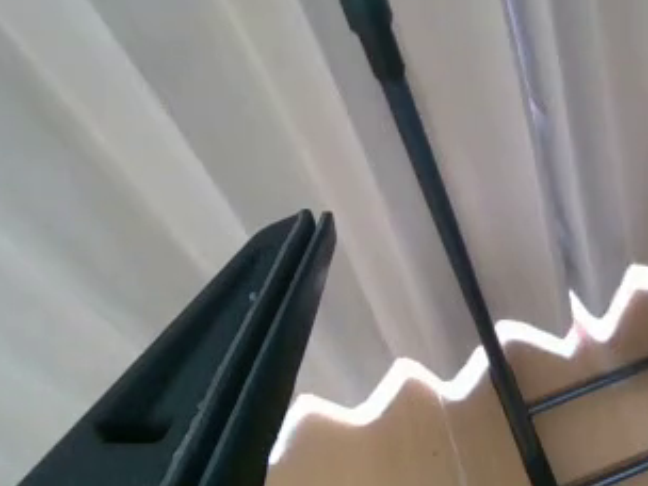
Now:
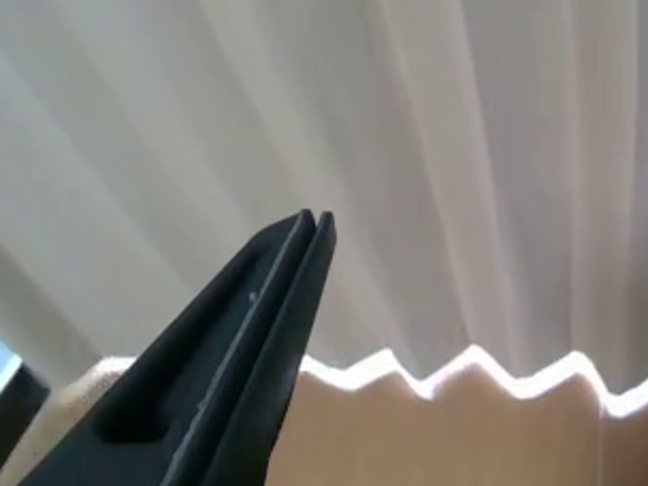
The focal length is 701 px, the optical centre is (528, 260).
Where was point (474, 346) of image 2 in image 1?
[303, 395]
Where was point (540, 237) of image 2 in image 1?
hidden
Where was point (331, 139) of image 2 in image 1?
[53, 238]
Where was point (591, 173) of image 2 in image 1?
[333, 184]
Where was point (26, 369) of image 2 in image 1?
out of view
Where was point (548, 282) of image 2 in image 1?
[339, 299]
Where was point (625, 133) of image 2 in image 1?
[344, 136]
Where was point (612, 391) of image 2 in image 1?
[445, 378]
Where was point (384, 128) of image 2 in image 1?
[108, 209]
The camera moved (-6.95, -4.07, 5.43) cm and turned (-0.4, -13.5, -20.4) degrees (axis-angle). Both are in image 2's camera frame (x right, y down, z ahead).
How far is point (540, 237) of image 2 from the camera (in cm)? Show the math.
Same point in image 1: hidden, so can't triangulate
Estimated depth ~ 100.6 cm
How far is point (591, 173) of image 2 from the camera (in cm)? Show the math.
Same point in image 1: (333, 184)
Lens distortion: small
Without the rotation = (333, 184) rotated by (0.4, 13.5, 20.4) degrees = (537, 149)
Disparity in x = 537 - 591 = -54 px
Pixels from centre = 537 - 528 = 9 px
Depth = (focal length * move right - pixels from centre * move ahead) / disparity = (701 * (-6.95) - 9 * 5.43) / (-54) = (-4871.95 - 48.87) / (-54) = -4920.82 / (-54) = 91.1 cm
